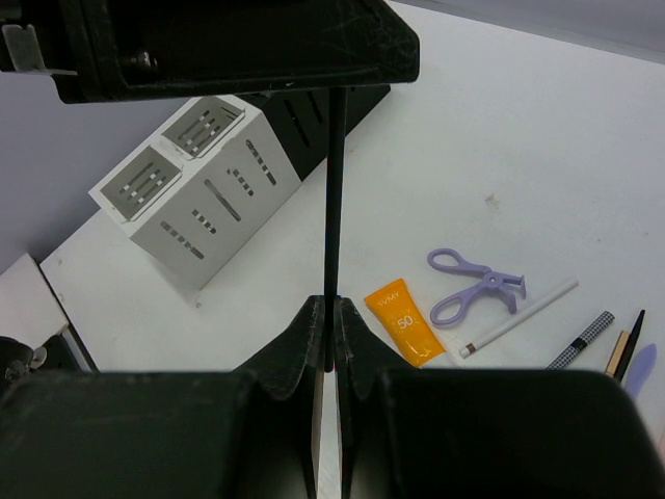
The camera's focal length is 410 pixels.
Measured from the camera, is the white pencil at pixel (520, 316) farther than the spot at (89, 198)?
no
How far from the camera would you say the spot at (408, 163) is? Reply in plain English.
As far as I can tell, the spot at (408, 163) is 49.9 centimeters from the camera.
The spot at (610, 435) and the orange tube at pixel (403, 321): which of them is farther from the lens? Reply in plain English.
Of the spot at (610, 435) and the orange tube at pixel (403, 321), the more distant from the viewpoint is the orange tube at pixel (403, 321).
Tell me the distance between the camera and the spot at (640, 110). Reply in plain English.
The spot at (640, 110) sits 44.0 centimeters from the camera.
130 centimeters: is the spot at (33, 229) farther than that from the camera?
no
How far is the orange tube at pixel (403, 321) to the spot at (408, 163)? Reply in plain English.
The distance of the orange tube at pixel (403, 321) from the spot at (408, 163) is about 20.8 centimeters.
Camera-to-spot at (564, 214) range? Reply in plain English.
The distance from the camera to the spot at (564, 214) is 40.8 centimeters.
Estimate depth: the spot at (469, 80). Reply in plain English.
The camera depth at the spot at (469, 80) is 53.8 centimeters.
